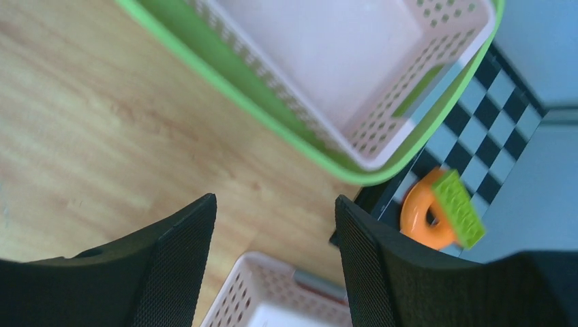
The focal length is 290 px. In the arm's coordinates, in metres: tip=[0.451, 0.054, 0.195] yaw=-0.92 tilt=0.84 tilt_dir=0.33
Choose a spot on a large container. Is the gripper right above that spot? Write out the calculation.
Large container: pixel (169, 18)
Spot straight below the gripper: (227, 168)
Error right in the image ≈ -0.053 m
Error up in the image ≈ 0.145 m
Image right, in the arm's axes = (cos(yaw), sin(yaw)) = (cos(-0.92), sin(-0.92)) = (0.606, -0.796)
Image up, in the arm's axes = (-sin(yaw), cos(yaw)) = (0.796, 0.606)
Move = error right * image right + error up * image up = -0.053 * (0.606, -0.796) + 0.145 * (0.796, 0.606) = (0.083, 0.130) m
New position = tip + move = (0.451, 0.054) + (0.083, 0.130) = (0.534, 0.184) m
Length of the move = sqrt(0.083^2 + 0.130^2) = 0.154 m
Lined up (within 0.02 m)? 0.154 >= 0.02, so no
